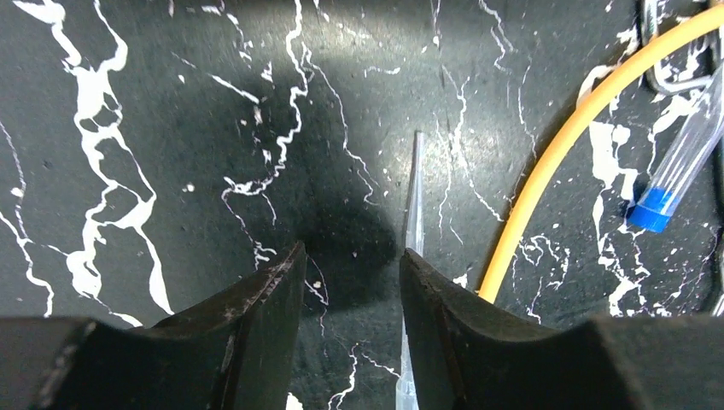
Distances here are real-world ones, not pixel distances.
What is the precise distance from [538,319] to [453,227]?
0.229 feet

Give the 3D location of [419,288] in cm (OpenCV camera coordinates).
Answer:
(1.8, 2.2, 10.4)

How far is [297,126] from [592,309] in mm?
165

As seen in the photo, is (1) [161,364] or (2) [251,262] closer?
(1) [161,364]

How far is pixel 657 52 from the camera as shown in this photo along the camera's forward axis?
133 millimetres

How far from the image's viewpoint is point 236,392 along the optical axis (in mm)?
70

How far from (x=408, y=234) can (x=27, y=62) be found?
0.147 metres

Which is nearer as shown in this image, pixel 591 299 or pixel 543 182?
pixel 543 182

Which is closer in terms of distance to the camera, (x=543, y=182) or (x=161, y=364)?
(x=161, y=364)

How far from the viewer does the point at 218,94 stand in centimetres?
13.0

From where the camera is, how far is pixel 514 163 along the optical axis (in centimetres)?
15.1

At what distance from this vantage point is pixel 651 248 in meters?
0.172

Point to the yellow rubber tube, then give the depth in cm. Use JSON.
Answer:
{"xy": [547, 171], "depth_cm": 14.6}

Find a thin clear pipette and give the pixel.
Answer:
(415, 196)

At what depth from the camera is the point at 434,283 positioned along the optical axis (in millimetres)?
102

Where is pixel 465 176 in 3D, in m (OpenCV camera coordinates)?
(0.045, -0.013, 0.150)

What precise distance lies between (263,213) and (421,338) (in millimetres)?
78

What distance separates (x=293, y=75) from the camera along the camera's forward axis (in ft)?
0.428

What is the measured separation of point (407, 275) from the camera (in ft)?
0.419
